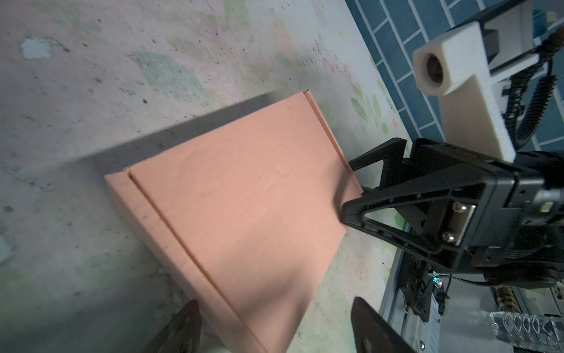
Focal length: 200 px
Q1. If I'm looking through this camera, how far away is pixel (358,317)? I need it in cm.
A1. Roughly 8.4 centimetres from the viewpoint.

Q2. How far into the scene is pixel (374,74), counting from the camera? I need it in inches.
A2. It's roughly 17.4 inches from the lens.

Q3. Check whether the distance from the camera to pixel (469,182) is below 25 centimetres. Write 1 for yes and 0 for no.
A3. 1

